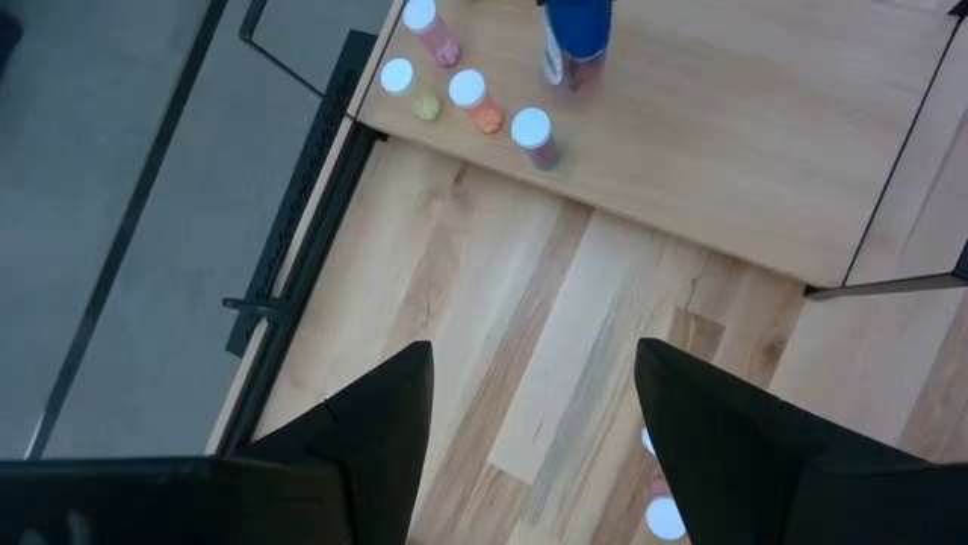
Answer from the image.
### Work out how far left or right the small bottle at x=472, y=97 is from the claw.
2.3 centimetres left.

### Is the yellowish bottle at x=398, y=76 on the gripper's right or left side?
Left.

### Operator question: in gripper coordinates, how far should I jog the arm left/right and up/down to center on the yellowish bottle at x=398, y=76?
7.8 centimetres left, 7.2 centimetres up.

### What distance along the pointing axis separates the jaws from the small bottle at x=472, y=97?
26.9 centimetres.

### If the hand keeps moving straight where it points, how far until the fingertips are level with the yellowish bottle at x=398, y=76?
29.3 centimetres.

